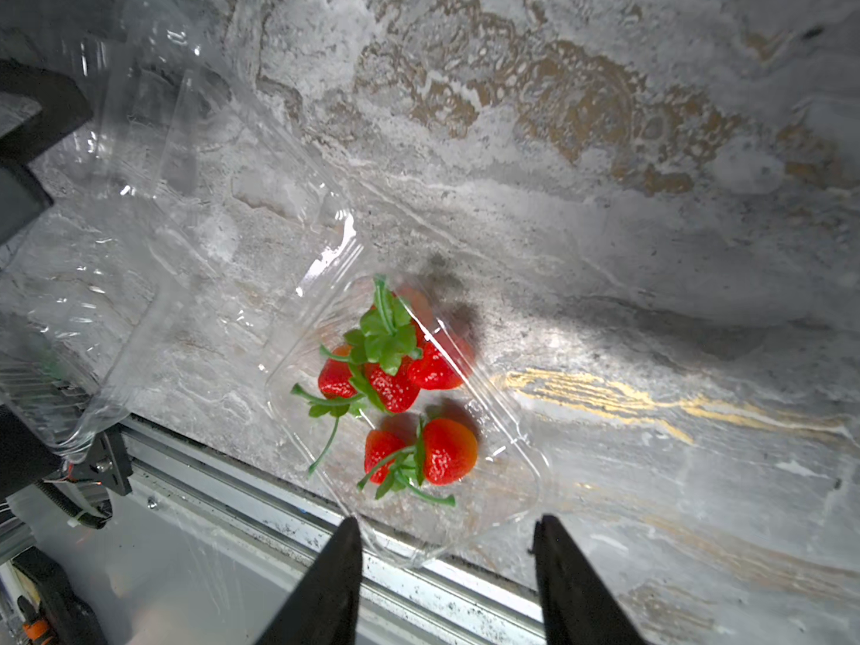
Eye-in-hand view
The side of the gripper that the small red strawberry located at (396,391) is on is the left.
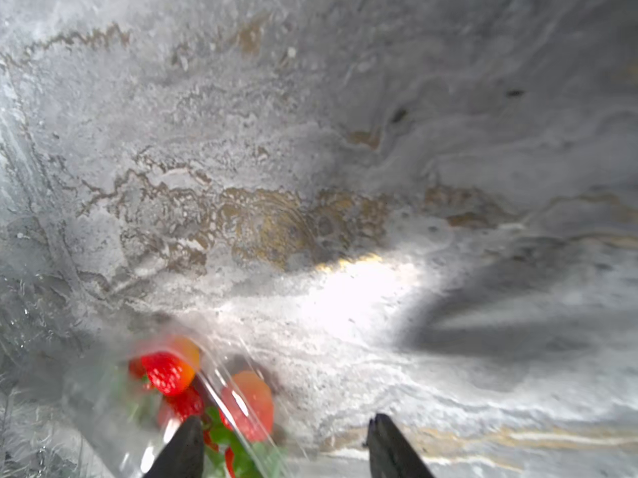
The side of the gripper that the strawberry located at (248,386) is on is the left.
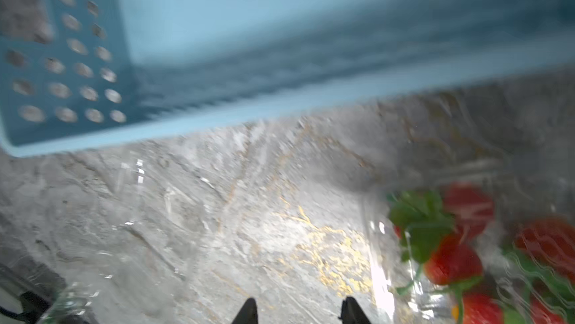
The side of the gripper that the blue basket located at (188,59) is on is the left.
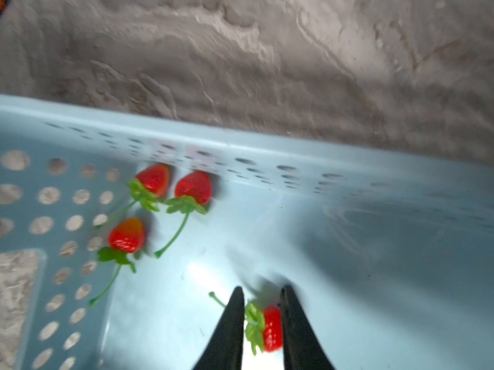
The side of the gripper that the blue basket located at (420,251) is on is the right.
